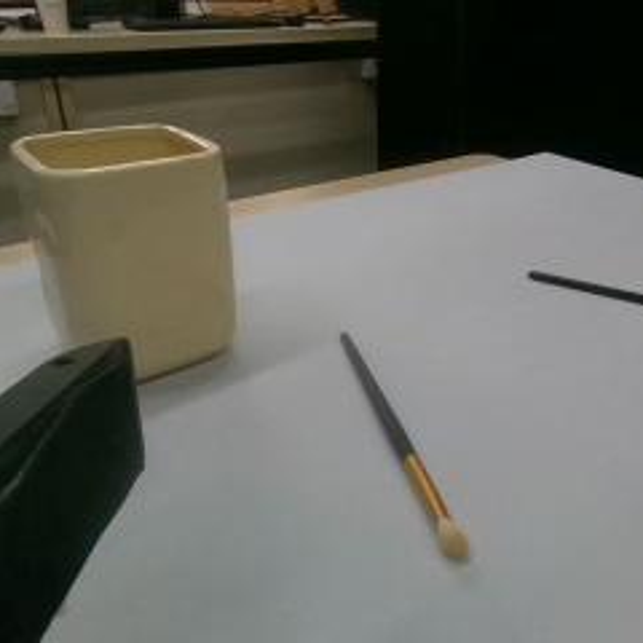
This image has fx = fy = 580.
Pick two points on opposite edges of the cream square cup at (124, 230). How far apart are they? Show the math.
Real span ≈ 13.5 cm
Endpoints: (114, 126), (140, 379)
Span in pixels = √((140 - 114)² + (379 - 126)²) = 254 px
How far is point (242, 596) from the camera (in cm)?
19.4
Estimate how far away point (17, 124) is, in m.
1.287
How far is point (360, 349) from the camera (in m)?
0.328
